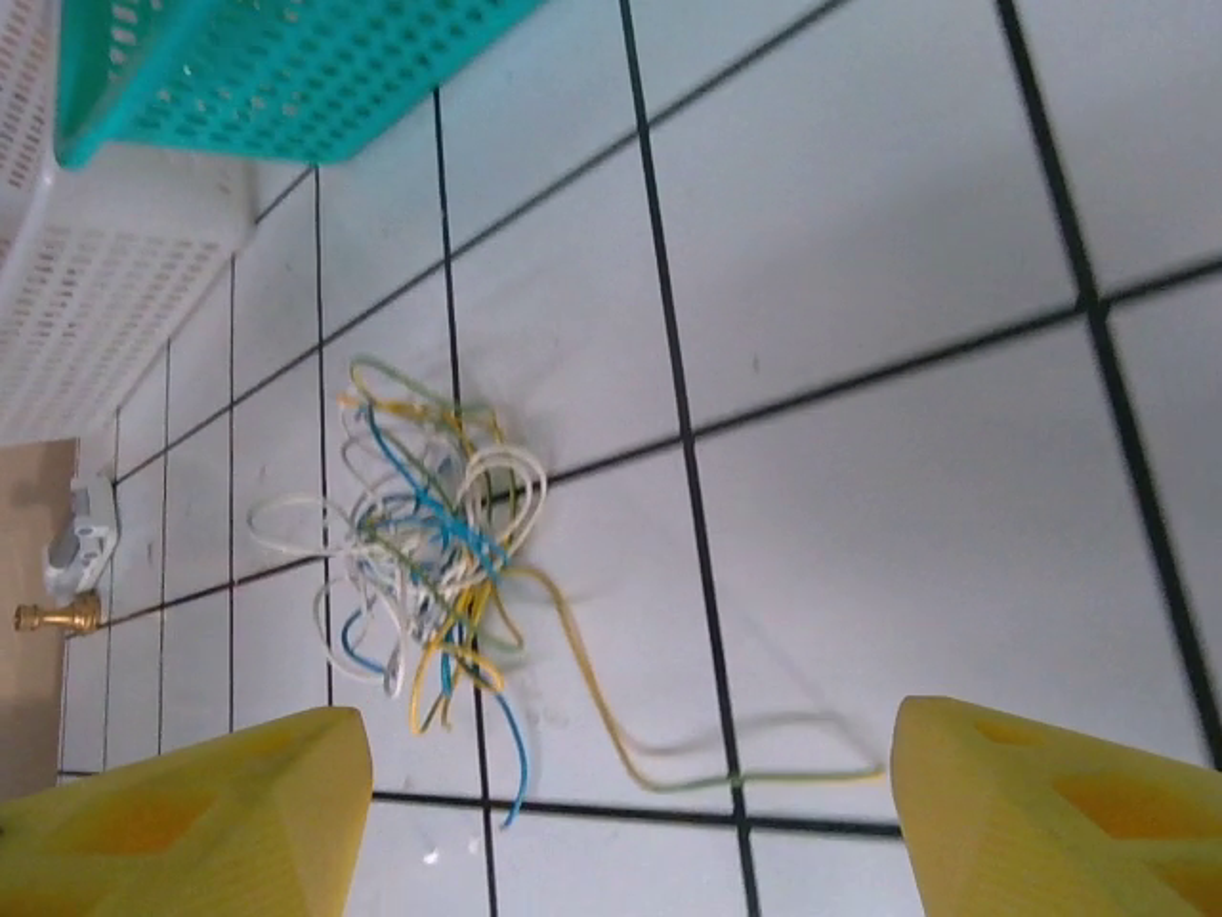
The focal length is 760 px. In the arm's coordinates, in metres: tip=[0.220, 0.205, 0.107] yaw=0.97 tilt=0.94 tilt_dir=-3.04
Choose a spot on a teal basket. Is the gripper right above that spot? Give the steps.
Teal basket: pixel (298, 81)
Spot straight below the gripper: (921, 686)
Gap right in the picture ~ -0.181 m
Gap up in the picture ~ 0.214 m
Picture right, in the arm's axes = (cos(yaw), sin(yaw)) = (cos(0.97), sin(0.97)) = (0.565, 0.825)
Picture up, in the arm's axes = (-sin(yaw), cos(yaw)) = (-0.825, 0.565)
Move = gap right * picture right + gap up * picture up = -0.181 * (0.565, 0.825) + 0.214 * (-0.825, 0.565) = (-0.279, -0.028) m
Goal = tip + move = (0.220, 0.205) + (-0.279, -0.028) = (-0.059, 0.177) m
Distance to move = sqrt((-0.279)**2 + (-0.028)**2) = 0.280 m
Lined up (within 0.02 m)? 0.280 >= 0.02, so no
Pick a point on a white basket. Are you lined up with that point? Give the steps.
White basket: pixel (111, 247)
Spot straight below the gripper: (921, 686)
Gap right in the picture ~ -0.345 m
Gap up in the picture ~ 0.203 m
Picture right, in the arm's axes = (cos(yaw), sin(yaw)) = (cos(0.97), sin(0.97)) = (0.565, 0.825)
Picture up, in the arm's axes = (-sin(yaw), cos(yaw)) = (-0.825, 0.565)
Move = gap right * picture right + gap up * picture up = -0.345 * (0.565, 0.825) + 0.203 * (-0.825, 0.565) = (-0.362, -0.170) m
Goal = tip + move = (0.220, 0.205) + (-0.362, -0.170) = (-0.142, 0.035) m
Distance to move = sqrt((-0.362)**2 + (-0.170)**2) = 0.400 m
Lined up (within 0.02 m)? 0.400 >= 0.02, so no
